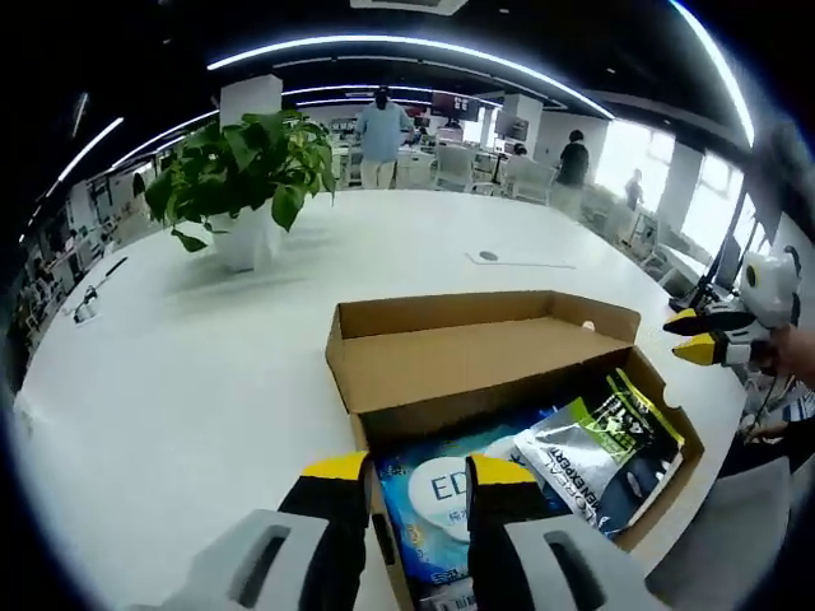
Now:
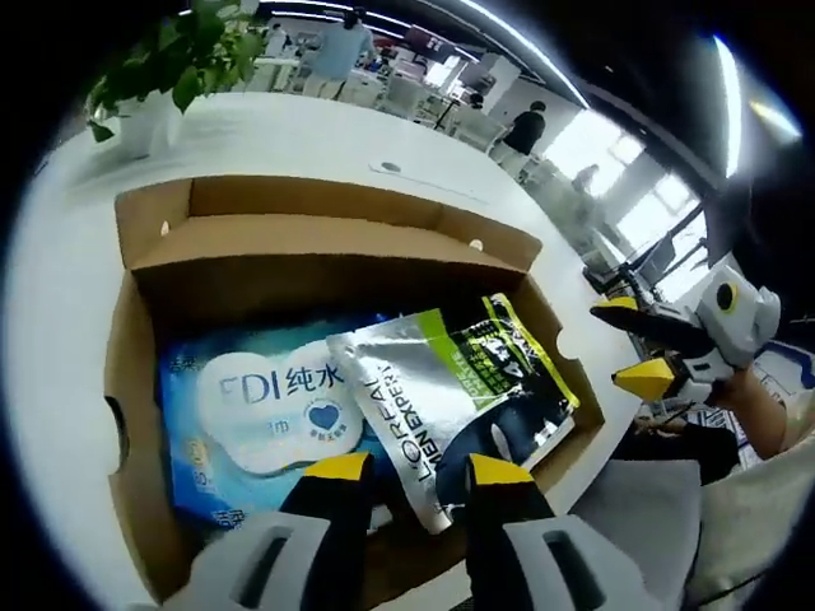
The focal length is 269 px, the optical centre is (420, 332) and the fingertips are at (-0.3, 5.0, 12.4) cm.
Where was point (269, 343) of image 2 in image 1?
[464, 447]
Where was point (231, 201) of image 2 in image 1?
[379, 323]
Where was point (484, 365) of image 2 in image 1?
[616, 431]
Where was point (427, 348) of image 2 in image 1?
[578, 429]
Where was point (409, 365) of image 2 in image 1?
[569, 445]
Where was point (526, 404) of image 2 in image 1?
[648, 452]
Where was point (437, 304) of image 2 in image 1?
[578, 393]
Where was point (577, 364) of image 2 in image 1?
[680, 410]
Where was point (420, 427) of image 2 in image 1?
[584, 485]
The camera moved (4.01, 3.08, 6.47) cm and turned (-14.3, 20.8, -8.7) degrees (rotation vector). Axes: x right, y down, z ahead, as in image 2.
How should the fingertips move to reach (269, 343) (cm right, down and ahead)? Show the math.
In image 1: (464, 447)
Lens distortion: too large to triangulate
Depth by eye ≈ 14.2 cm
Right of the camera ≈ -9.0 cm
Down from the camera ≈ 0.7 cm
From the fingertips = (right, down, depth) − fingertips = (-9.0, 0.7, 14.2) − (-0.3, 5.0, 12.4) = (-8.7, -4.3, 1.8) cm
Would closing now pinch that exact spot? no
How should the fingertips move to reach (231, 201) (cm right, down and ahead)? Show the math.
In image 1: (379, 323)
Lens distortion: too large to triangulate
Depth by eye ≈ 18.2 cm
Right of the camera ≈ -17.6 cm
Down from the camera ≈ -12.2 cm
From the fingertips = (right, down, depth) − fingertips = (-17.6, -12.2, 18.2) − (-0.3, 5.0, 12.4) = (-17.3, -17.2, 5.8) cm
Would closing now pinch that exact spot? no
